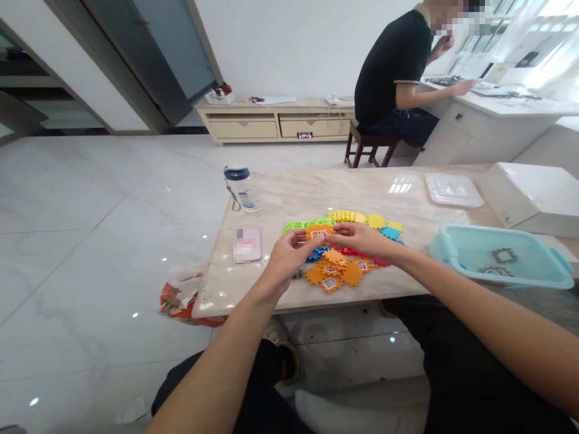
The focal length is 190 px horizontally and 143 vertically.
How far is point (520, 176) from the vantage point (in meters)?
0.533

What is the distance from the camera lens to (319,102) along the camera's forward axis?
155.6 cm

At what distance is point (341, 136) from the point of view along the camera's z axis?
1789mm

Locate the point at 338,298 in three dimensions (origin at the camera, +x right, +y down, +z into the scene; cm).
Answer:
(12.3, 26.6, 46.4)

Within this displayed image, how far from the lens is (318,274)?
49.4 centimetres

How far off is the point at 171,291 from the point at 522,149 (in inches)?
70.69

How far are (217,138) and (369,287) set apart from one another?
2015mm

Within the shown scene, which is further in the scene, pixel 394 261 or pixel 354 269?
pixel 354 269

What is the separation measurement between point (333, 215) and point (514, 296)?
1.091 metres

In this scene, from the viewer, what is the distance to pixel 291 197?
2.408 feet

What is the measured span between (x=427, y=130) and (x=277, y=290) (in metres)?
1.405

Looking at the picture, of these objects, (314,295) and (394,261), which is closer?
(394,261)

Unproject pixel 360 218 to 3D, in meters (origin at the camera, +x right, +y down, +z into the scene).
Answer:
(0.237, 0.009, 0.609)

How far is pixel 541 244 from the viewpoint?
0.378 m

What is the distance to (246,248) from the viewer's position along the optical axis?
1.879 ft

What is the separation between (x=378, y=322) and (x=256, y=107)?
2.226 meters

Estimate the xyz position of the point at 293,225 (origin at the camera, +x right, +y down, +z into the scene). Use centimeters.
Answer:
(1.5, 3.7, 61.7)

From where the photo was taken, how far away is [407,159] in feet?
4.260

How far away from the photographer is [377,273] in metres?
0.478

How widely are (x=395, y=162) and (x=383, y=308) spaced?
1.282 metres
